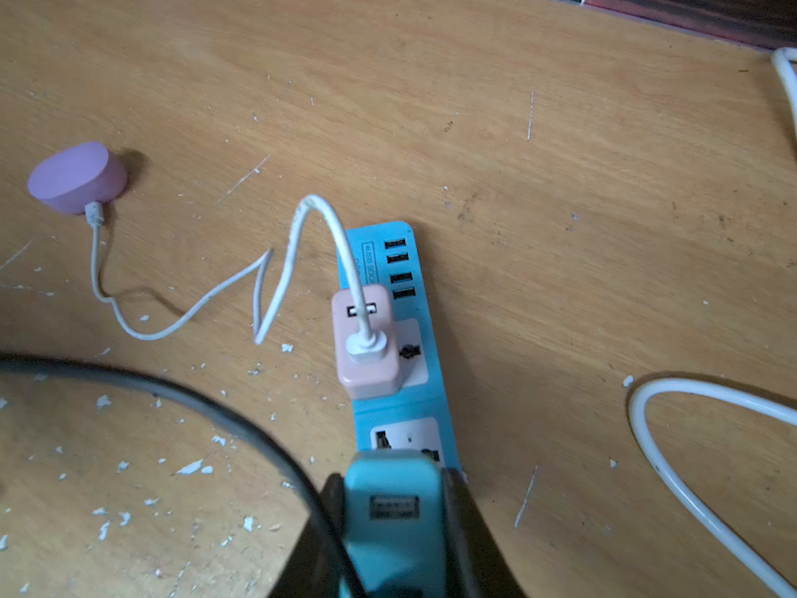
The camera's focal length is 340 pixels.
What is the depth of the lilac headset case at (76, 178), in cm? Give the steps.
True size ≈ 4.2 cm
Edge pixels: (64, 150), (87, 203)
Size in the image = sqrt((87 - 64)^2 + (203 - 150)^2) = 58 px
Distance from the camera = focal length * true size / size in the image = 340 * 4.2 / 58 = 24.6 cm
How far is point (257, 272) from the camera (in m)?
0.240
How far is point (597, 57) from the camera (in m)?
0.306
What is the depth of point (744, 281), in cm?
22.1
